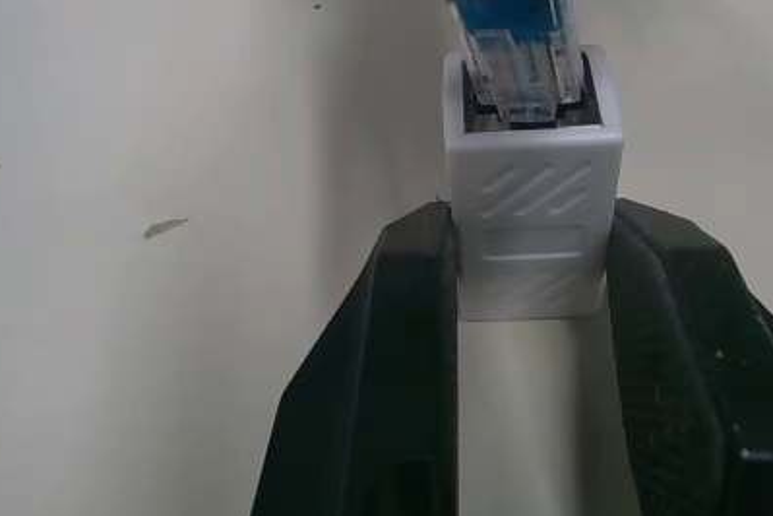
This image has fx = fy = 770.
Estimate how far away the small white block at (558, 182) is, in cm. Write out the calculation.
Actual size ~ 1.9 cm
Opposite edges: (451, 189), (617, 179)
Apparent size = sqrt((617 - 451)**2 + (189 - 179)**2) = 166 px
Distance from the camera = focal length * actual size / apparent size = 770 * 1.9 / 166 = 8.8 cm
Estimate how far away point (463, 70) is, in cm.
9.3
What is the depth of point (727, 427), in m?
0.061
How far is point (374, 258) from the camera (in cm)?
7.9
